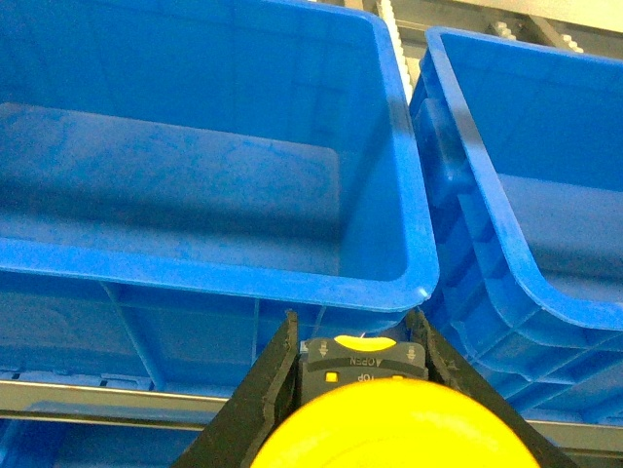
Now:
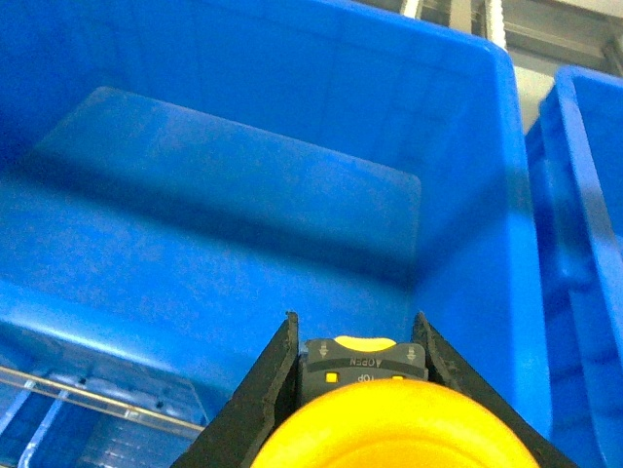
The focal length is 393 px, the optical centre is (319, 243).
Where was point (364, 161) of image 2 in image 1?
[281, 142]
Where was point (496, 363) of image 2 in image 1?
[395, 247]
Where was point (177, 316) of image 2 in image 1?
hidden
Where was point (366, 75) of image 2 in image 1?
[265, 56]
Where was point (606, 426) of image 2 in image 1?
[493, 284]
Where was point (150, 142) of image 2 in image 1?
[64, 150]
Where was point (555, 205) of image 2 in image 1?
[437, 132]
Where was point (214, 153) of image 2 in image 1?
[132, 152]
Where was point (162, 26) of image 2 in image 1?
[57, 32]
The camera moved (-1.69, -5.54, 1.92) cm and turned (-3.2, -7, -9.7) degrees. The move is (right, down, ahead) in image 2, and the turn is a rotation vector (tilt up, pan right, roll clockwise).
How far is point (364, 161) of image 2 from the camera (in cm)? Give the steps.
In image 1: (281, 142)
Lens distortion: small
Corrected for the turn = (281, 142) rotated by (3.2, 7, 9.7) degrees = (348, 118)
Disparity in y = 118 − 161 = -43 px
Pixels from centre = 118 − 243 = -125 px
Depth = (focal length × move down − pixels from centre × move ahead) ÷ disparity = (393 × (-5.54) − (-125) × 1.92) ÷ (-43) = (-2177.22 − (-240)) ÷ (-43) = -1937.22 ÷ (-43) = 45.1 cm
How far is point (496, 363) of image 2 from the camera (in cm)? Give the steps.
In image 1: (395, 247)
Lens distortion: small
Corrected for the turn = (395, 247) rotated by (3.2, 7, 9.7) degrees = (446, 242)
Disparity in y = 242 − 363 = -121 px
Pixels from centre = 242 − 243 = -1 px
Depth = (focal length × move down − pixels from centre × move ahead) ÷ disparity = (393 × (-5.54) − (-1) × 1.92) ÷ (-121) = (-2177.22 − (-1.92)) ÷ (-121) = -2175.3 ÷ (-121) = 18.0 cm
